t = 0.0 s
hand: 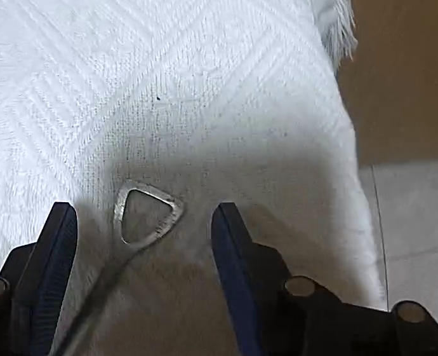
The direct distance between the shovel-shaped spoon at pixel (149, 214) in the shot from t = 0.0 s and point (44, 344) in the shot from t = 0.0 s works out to 6 centimeters.
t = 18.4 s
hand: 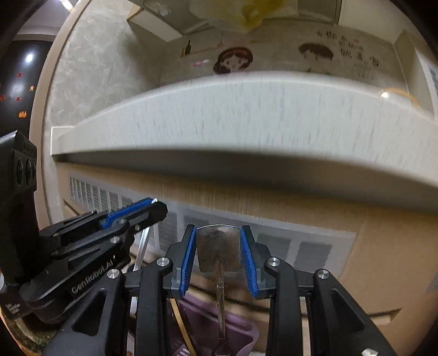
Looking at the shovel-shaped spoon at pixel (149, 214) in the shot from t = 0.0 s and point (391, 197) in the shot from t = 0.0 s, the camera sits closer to the shovel-shaped spoon at pixel (149, 214) in the shot from t = 0.0 s.
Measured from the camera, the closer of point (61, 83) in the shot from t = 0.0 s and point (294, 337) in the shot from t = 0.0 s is point (294, 337) in the shot from t = 0.0 s.
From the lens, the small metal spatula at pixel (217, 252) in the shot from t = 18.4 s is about 12 centimeters away.
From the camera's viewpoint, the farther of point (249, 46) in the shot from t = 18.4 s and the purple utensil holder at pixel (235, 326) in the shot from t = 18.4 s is point (249, 46) in the shot from t = 18.4 s.
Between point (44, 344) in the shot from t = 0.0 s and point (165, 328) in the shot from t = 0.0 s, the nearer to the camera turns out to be point (44, 344) in the shot from t = 0.0 s.
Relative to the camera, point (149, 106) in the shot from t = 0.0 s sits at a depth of 14 centimeters.
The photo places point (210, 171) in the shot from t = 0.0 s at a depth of 14 centimeters.
